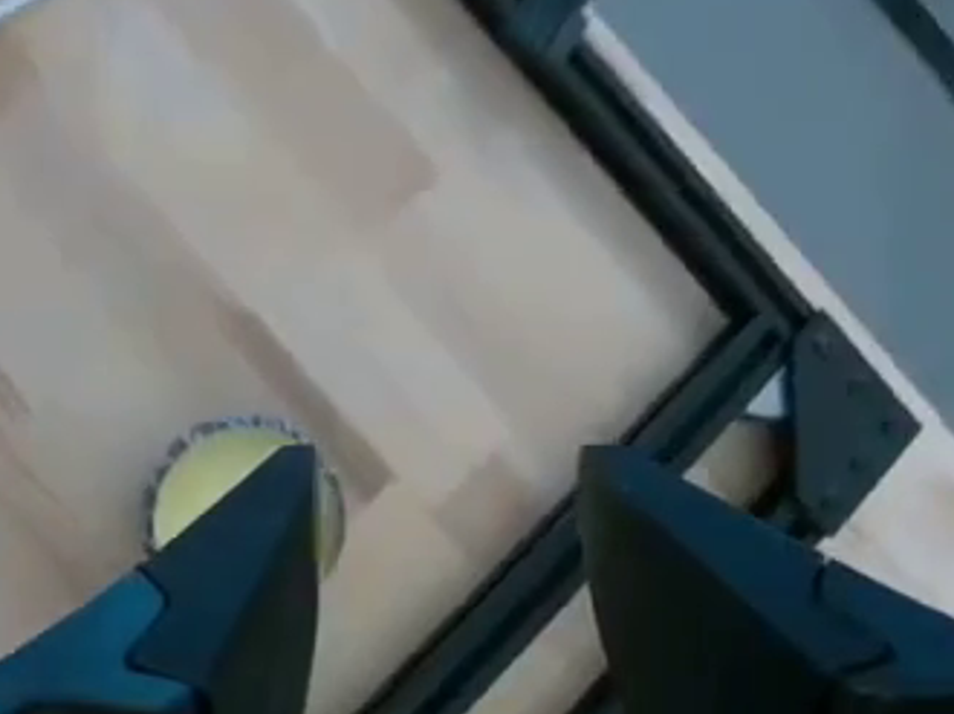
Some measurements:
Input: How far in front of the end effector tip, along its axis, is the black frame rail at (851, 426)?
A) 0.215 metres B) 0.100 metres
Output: A)
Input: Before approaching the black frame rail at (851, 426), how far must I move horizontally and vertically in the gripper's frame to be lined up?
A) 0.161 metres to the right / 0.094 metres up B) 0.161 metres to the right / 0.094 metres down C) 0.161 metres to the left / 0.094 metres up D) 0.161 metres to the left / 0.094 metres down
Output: B)
